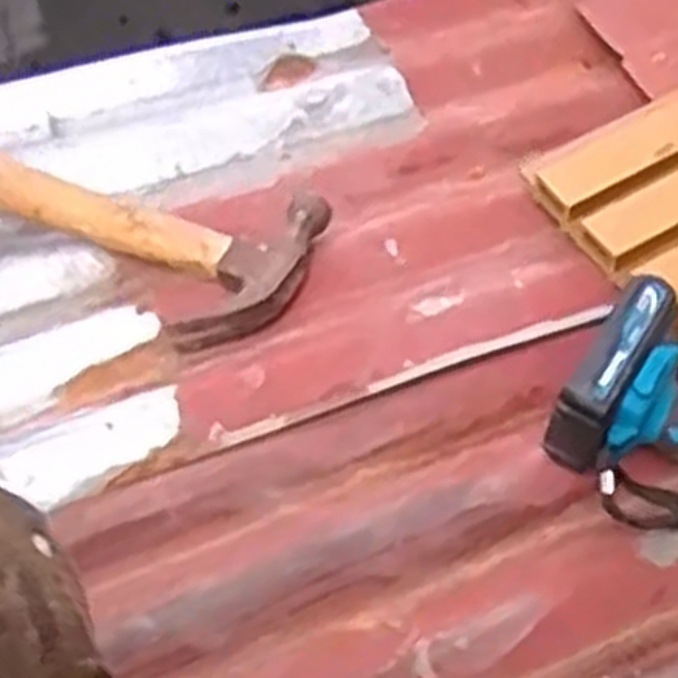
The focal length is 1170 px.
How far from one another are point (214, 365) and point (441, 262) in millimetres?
163

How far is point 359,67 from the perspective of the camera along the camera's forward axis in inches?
35.75

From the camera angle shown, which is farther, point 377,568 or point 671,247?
point 671,247

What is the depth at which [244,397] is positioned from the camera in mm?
721

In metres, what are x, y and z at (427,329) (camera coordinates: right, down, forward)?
(0.056, -0.006, 0.736)

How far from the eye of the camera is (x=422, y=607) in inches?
25.67

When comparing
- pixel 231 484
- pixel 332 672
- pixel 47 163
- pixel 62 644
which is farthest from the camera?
pixel 47 163

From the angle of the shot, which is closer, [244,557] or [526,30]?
[244,557]

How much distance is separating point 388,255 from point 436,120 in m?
0.14

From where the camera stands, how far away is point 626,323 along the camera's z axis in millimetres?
656

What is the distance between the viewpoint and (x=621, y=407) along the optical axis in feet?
2.11

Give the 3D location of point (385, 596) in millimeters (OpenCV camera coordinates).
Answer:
(26, 147, 657)

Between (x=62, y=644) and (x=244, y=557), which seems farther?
(x=244, y=557)

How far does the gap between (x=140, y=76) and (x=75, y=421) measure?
297mm

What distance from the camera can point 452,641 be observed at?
2.099 feet

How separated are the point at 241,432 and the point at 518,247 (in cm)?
22.2

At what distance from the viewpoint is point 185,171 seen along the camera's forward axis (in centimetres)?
86.6

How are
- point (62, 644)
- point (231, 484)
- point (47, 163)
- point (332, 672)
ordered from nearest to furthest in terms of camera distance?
point (62, 644)
point (332, 672)
point (231, 484)
point (47, 163)

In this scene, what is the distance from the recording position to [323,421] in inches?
28.08

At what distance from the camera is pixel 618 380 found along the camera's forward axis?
0.64 meters

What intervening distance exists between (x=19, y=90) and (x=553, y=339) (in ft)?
1.41

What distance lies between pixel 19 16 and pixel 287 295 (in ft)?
5.23

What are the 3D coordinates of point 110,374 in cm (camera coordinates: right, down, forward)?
(-14.2, 2.3, 74.7)
